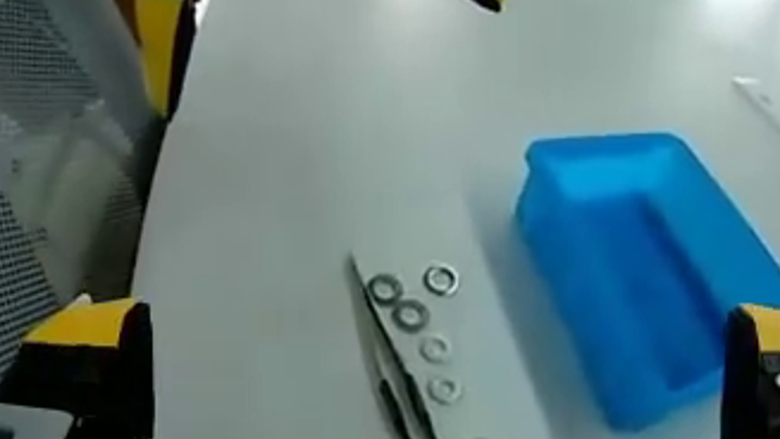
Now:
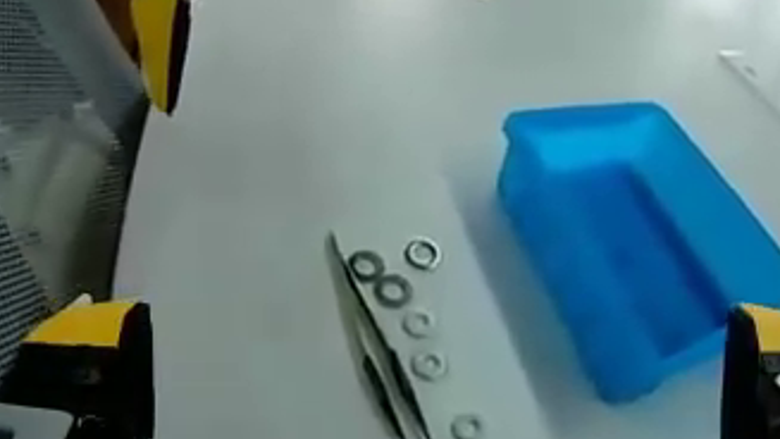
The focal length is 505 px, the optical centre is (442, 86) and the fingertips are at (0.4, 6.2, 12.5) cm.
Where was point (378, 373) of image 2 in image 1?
[394, 396]
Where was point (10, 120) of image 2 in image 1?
[25, 121]
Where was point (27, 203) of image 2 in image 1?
[36, 203]
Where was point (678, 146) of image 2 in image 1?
[694, 176]
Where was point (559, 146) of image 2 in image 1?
[578, 175]
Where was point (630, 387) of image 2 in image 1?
[639, 416]
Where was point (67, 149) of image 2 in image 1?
[79, 148]
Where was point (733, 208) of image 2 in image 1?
[744, 238]
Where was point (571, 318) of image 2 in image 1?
[584, 347]
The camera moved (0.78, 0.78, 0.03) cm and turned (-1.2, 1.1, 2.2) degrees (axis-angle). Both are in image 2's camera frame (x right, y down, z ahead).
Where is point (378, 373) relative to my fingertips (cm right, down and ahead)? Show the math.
Same point in image 1: (394, 396)
Lens distortion: too large to triangulate
Estimated depth ~ 19.6 cm
Right of the camera ~ -2.8 cm
Down from the camera ~ 12.7 cm
Offset = (right, down, depth) - fingertips = (-2.8, 12.7, 19.6) - (0.4, 6.2, 12.5) = (-3.2, 6.5, 7.1) cm
Between the fingers? no
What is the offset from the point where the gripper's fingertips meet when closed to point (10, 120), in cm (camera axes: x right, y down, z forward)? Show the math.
Same point in image 1: (25, 121)
Lens distortion: too large to triangulate
Estimated depth ~ 19.9 cm
Right of the camera ~ -23.4 cm
Down from the camera ~ 1.9 cm
Offset = (right, down, depth) - fingertips = (-23.4, 1.9, 19.9) - (0.4, 6.2, 12.5) = (-23.8, -4.3, 7.4) cm
Between the fingers? no
